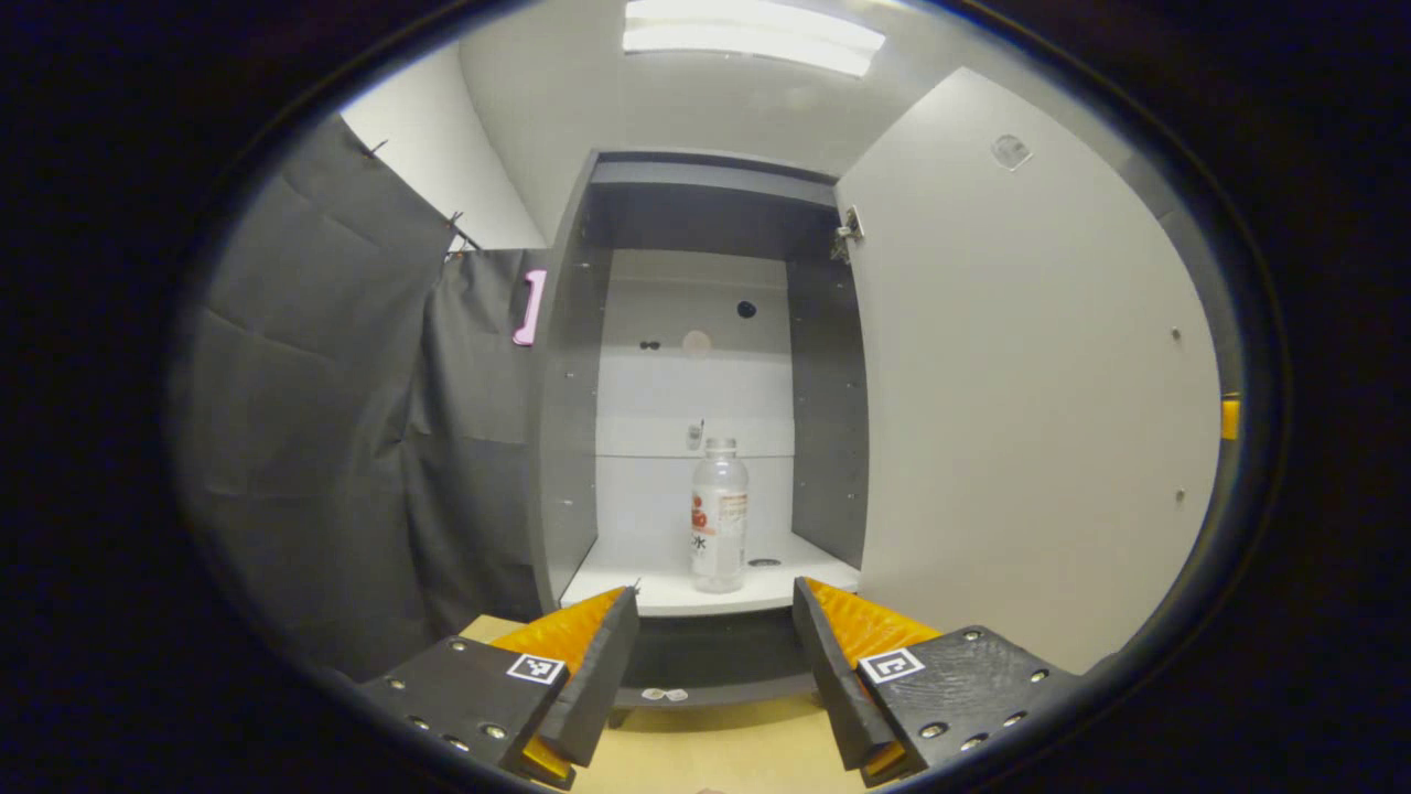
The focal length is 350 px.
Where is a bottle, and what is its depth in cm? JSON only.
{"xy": [722, 478], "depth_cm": 37.1}
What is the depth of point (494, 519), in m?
0.807
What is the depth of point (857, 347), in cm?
42.6
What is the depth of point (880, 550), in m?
0.330
